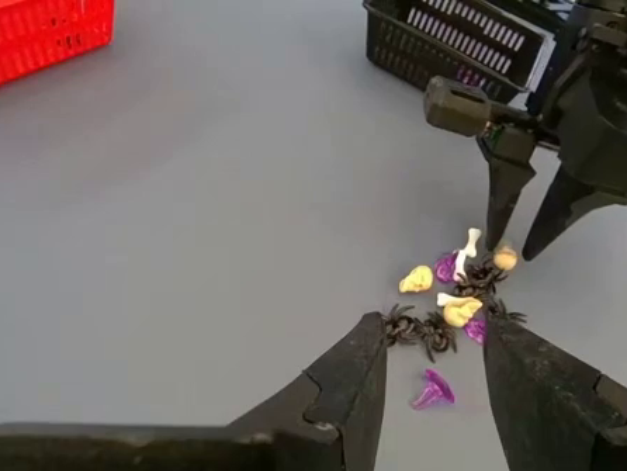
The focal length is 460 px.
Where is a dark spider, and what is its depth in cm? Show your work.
Location: (401, 325)
Endpoints: (399, 305), (406, 345)
Apparent span = √((406 - 399)² + (345 - 305)²) = 41 px
Physical span ≈ 2.6 cm
Depth = focal length × physical span / apparent span = 460 × 2.6 / 41 = 29.2 cm
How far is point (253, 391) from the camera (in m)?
0.236
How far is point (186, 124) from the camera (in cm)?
31.8
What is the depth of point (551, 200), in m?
0.307
